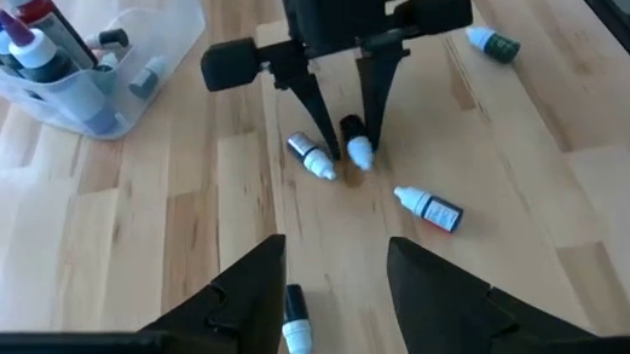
To get the tool pointing straight at the white cap at 33,53, which way do I go and by how much?
Answer: Left by 8.5 inches / up by 2.0 inches
How far should the hand move laterally to line up with the bottle at 422,203?
Answer: Right by 2.7 inches
In the direction the gripper is pointing, how far off is the white cap at 33,53?
Answer: 8.2 inches
Teleop check — nudging the hand 11 inches forward, would it still be short of the bottle at 422,203?
Answer: Nope
